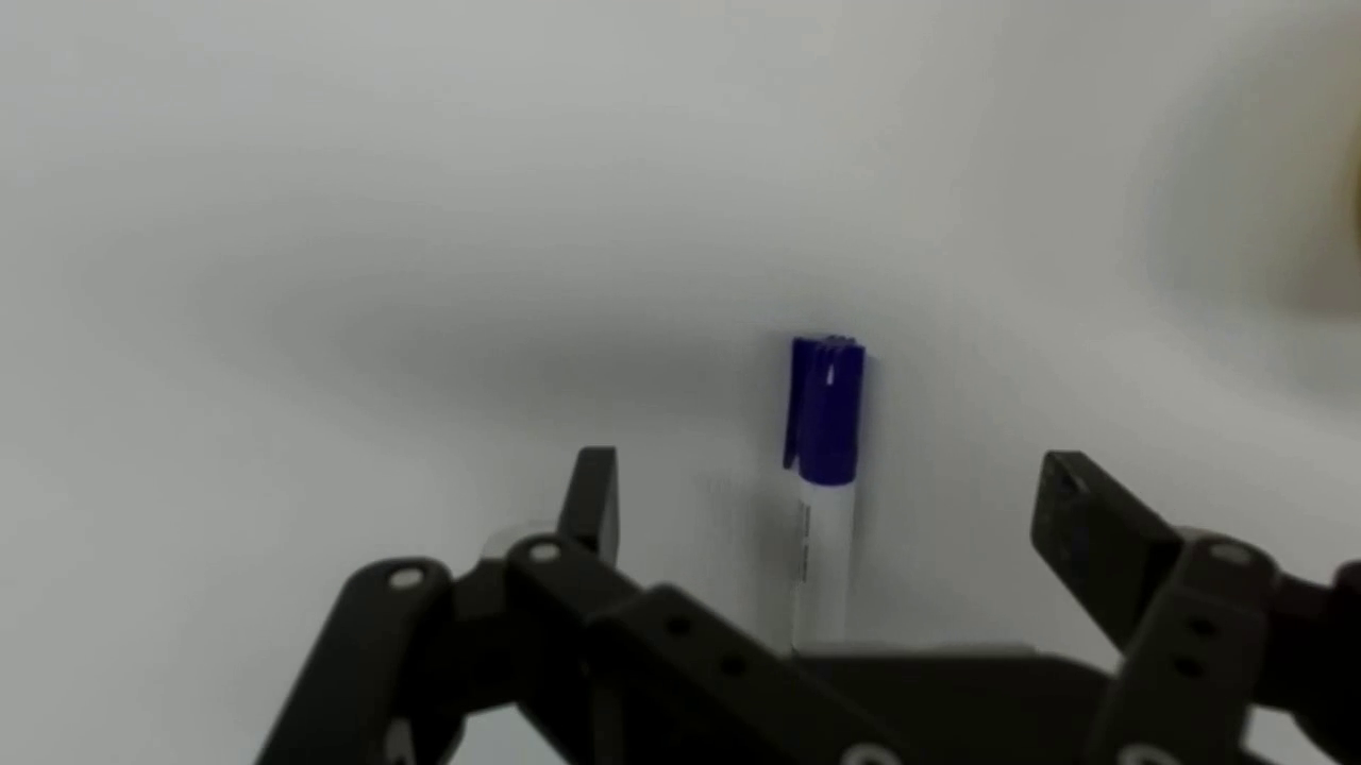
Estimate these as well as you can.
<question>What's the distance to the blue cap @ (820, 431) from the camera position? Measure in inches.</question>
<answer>It's 8 in away.</answer>
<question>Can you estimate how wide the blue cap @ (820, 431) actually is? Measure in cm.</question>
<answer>Looks like 2 cm.</answer>
